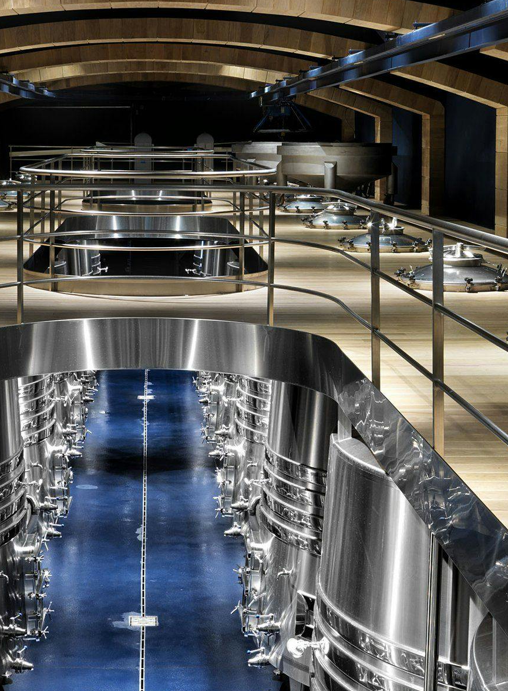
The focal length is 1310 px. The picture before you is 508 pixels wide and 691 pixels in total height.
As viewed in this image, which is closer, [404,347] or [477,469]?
[477,469]

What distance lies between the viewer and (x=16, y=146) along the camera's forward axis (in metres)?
29.3

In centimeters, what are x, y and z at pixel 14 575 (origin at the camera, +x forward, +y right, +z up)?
(777, -144, -139)

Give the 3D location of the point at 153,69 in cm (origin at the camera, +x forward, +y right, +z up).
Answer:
(2444, -185, 500)

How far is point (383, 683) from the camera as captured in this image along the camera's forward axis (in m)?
4.51

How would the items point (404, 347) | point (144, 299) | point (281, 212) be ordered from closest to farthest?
point (404, 347), point (144, 299), point (281, 212)

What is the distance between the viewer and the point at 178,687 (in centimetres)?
821

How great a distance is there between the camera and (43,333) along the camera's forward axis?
22.9ft

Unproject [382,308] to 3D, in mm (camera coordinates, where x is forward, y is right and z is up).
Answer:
(8455, 804, 225)

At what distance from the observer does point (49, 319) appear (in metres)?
7.06

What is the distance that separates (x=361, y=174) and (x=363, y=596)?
13.3 m

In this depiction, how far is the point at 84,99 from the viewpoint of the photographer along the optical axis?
29668 millimetres

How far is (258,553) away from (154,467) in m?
5.91

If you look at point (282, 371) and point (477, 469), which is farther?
point (282, 371)

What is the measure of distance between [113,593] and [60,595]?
0.41 m

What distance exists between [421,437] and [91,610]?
5638mm

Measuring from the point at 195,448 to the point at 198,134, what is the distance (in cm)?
1659

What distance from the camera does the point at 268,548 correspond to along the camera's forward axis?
7701 mm

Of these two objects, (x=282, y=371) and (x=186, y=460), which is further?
(x=186, y=460)

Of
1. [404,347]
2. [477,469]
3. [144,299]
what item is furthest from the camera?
[144,299]

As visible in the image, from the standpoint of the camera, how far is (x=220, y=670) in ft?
27.9

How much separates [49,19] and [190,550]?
9.07 m

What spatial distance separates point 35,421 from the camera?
902 centimetres
